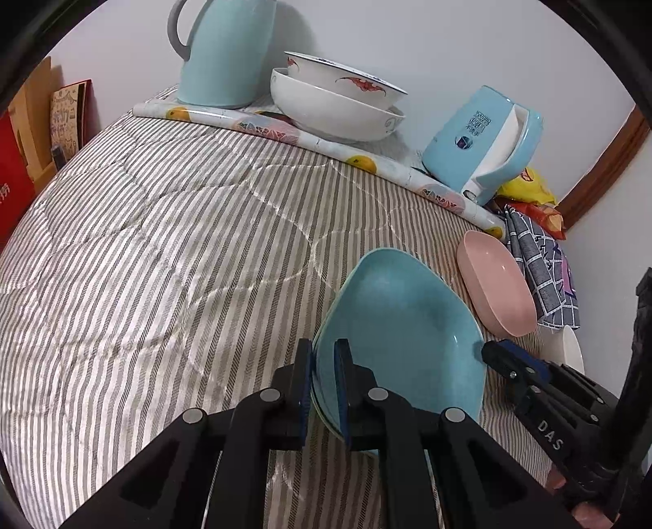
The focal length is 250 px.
What distance is the point at (354,389) from the camera at? Answer in mm. Leave out the unit.

83

What distance is the point at (468,134) from the camera at? Answer in mm. Leave out the unit.

281

What distance is the point at (297,257) from the camera at? Answer in mm. Leave out the unit.

195

What distance is the point at (364,318) from the camera at? Answer in mm. Leave out the unit.

163

What distance is the point at (378,198) from the camera at? Answer in mm. Leave out the unit.

275

